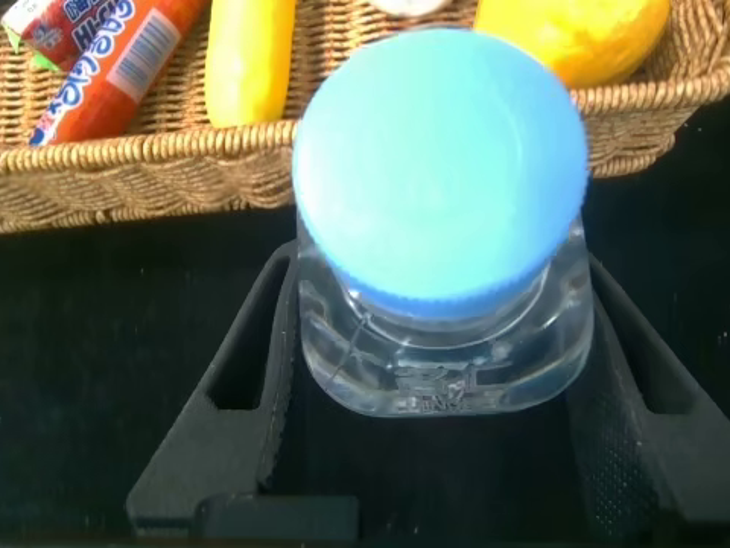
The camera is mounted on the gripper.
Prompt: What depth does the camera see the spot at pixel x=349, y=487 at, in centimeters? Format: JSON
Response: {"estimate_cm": 20.9}

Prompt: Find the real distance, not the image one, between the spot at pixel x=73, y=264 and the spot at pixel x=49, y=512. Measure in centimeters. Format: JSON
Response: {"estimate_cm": 11.2}

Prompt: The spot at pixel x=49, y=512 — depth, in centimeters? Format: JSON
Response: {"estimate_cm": 22.4}

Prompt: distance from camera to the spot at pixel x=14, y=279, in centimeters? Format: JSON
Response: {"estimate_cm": 24.8}

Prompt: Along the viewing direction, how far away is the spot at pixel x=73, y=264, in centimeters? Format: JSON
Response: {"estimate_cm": 24.6}

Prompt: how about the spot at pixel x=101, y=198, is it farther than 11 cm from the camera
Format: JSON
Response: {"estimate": true}

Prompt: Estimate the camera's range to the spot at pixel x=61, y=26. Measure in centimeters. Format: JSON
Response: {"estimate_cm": 25.1}

